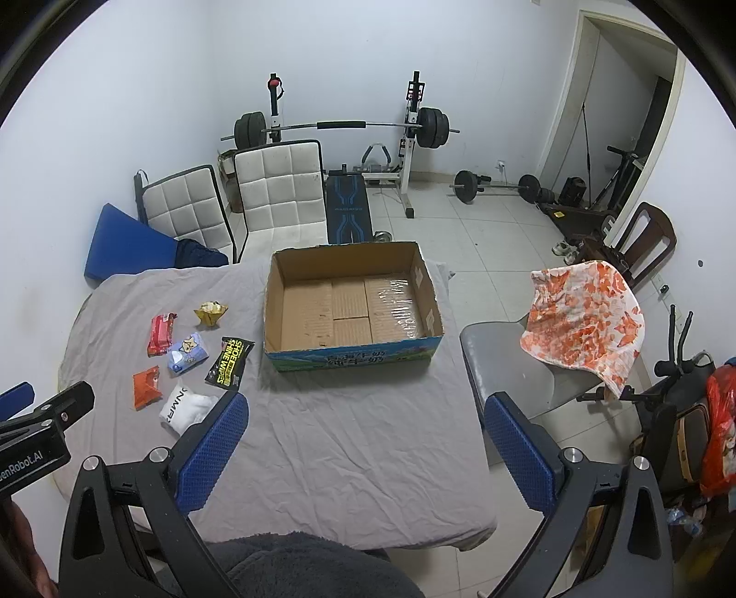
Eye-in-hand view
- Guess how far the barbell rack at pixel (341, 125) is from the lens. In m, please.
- 1.624 metres or so.
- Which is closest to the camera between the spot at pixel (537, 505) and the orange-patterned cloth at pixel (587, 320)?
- The spot at pixel (537, 505), by the look of it.
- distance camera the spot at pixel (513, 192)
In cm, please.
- Somewhere near 249.6 centimetres.
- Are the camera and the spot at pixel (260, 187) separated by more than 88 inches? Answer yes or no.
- No.
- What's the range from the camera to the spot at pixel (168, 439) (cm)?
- Somewhere near 44.8 centimetres.
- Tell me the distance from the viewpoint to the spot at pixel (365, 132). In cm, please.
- Close to 191.4 centimetres.
